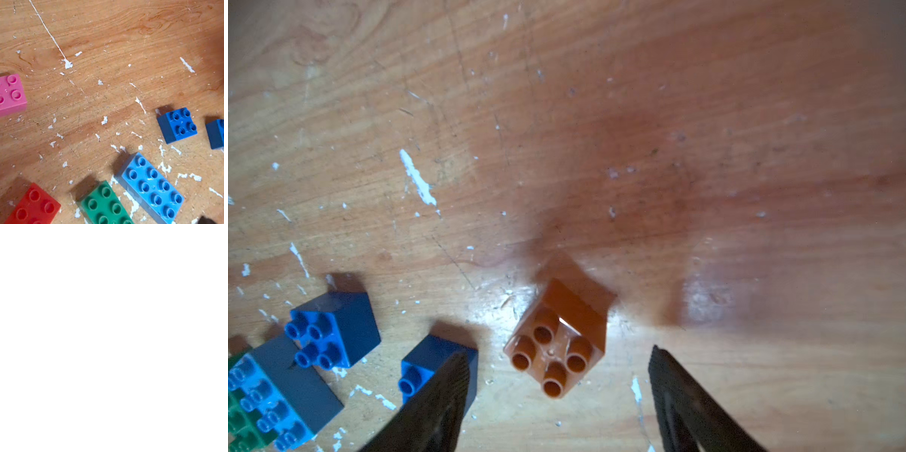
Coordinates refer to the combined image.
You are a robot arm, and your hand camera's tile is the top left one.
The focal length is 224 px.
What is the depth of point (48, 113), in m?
0.24
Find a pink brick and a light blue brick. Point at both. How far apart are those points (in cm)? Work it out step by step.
Pink brick: at (6, 94), depth ~ 21.7 cm
Light blue brick: at (151, 187), depth ~ 22.4 cm
Gap in the image plane ~ 16.7 cm
Depth gap = 22.4 - 21.7 = 0.7 cm
Straight-line distance = sqrt(gap in the image plane**2 + depth gap**2) = sqrt(16.7**2 + 0.7**2) = 16.7 cm
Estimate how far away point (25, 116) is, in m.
0.23
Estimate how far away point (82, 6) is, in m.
0.31
